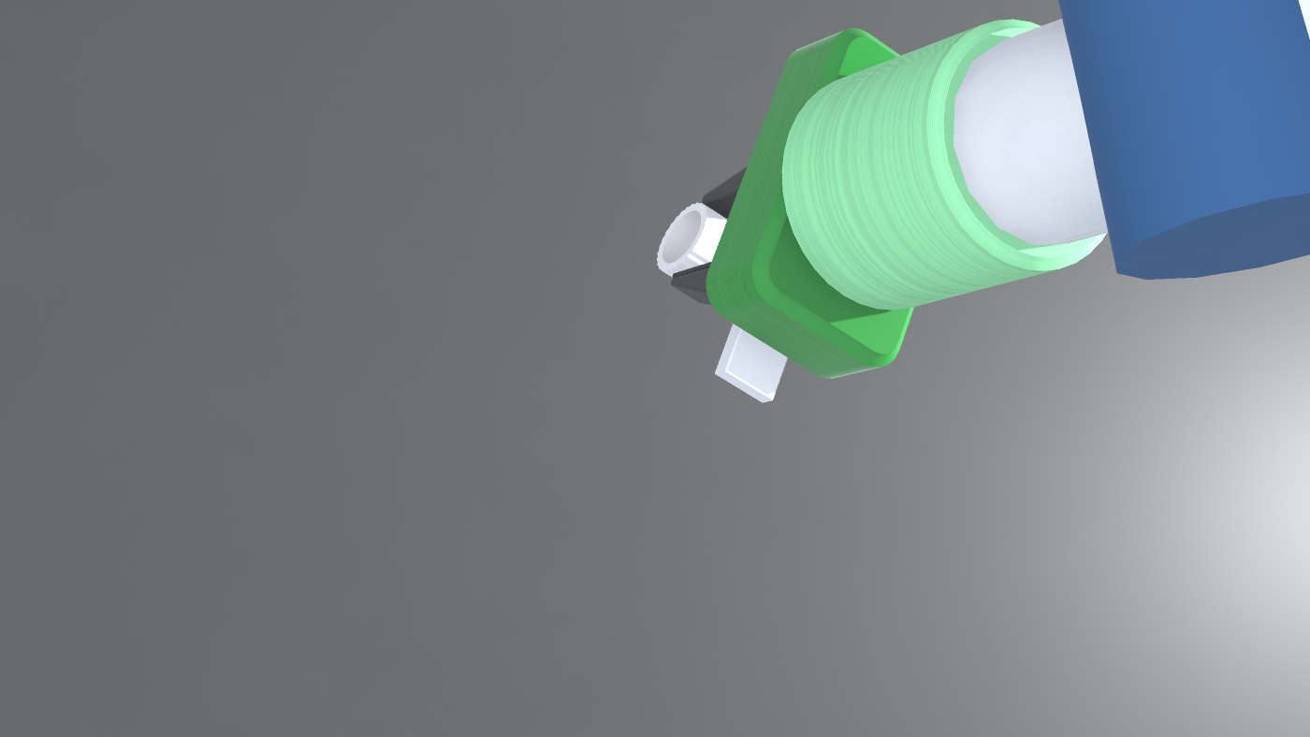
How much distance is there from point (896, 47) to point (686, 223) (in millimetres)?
397

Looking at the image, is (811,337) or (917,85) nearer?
(917,85)

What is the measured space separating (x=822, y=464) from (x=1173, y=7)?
1.864 ft

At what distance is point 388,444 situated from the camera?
118.6 cm

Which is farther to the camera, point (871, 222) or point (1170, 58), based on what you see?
point (871, 222)

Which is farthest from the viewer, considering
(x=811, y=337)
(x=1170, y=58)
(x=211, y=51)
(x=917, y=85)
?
(x=211, y=51)

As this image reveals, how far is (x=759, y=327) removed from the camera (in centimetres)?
77.7

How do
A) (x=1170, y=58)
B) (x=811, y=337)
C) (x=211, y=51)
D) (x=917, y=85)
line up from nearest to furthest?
(x=1170, y=58)
(x=917, y=85)
(x=811, y=337)
(x=211, y=51)

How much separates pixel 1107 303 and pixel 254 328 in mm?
365

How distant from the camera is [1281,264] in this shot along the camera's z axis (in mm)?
1214

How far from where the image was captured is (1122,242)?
2.134ft

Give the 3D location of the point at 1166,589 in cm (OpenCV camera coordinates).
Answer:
(21.5, 9.3, 118.2)

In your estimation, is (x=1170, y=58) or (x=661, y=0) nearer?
(x=1170, y=58)

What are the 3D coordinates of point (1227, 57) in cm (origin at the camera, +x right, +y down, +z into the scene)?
(12.8, -7.0, 63.0)

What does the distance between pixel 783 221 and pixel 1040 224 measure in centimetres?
8.5

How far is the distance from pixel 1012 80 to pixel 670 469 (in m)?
0.52

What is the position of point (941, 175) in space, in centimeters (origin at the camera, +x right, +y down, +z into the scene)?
(7.2, -4.9, 70.7)

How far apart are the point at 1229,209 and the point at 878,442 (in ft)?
1.88

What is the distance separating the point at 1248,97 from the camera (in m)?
0.63

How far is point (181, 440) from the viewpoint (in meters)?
1.18

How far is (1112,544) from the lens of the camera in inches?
46.69

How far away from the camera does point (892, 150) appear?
72.0cm

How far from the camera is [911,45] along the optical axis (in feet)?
4.04
